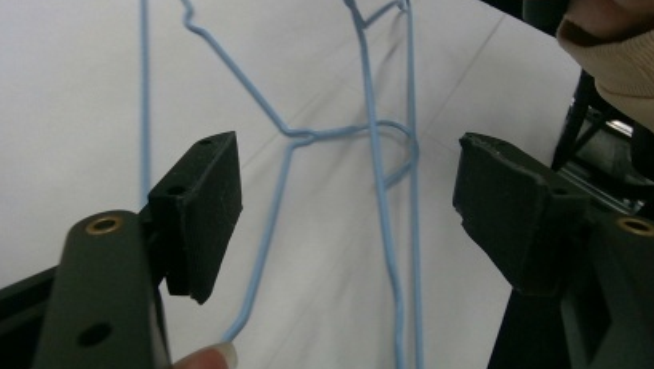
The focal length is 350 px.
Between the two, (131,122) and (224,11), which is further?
(224,11)

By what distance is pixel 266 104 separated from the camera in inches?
10.75

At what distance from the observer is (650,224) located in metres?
0.072

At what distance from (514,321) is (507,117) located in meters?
0.189

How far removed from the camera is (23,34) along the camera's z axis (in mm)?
264

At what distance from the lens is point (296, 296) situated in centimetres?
20.4

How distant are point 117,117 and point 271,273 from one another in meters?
0.157

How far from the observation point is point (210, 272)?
0.083 meters

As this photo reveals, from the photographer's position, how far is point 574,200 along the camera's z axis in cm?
7.6

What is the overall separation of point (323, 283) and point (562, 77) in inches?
13.79

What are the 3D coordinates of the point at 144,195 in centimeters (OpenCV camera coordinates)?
(-11.6, 0.7, 21.8)

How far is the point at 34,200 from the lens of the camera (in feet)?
0.664

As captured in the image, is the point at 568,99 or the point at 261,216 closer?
the point at 261,216

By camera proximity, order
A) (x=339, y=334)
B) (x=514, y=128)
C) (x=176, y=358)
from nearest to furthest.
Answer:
1. (x=176, y=358)
2. (x=339, y=334)
3. (x=514, y=128)

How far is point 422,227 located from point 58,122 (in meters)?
0.261

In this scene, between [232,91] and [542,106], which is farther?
[542,106]

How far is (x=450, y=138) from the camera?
0.974 feet

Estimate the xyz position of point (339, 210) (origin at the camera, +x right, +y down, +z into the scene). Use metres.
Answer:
(0.009, 0.018, 0.240)

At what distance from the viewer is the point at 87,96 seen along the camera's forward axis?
247mm

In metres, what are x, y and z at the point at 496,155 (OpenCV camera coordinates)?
(0.046, -0.008, 0.095)

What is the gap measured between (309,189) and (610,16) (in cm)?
20.1

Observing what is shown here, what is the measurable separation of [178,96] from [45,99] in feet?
0.285

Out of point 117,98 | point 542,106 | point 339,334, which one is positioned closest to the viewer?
point 339,334
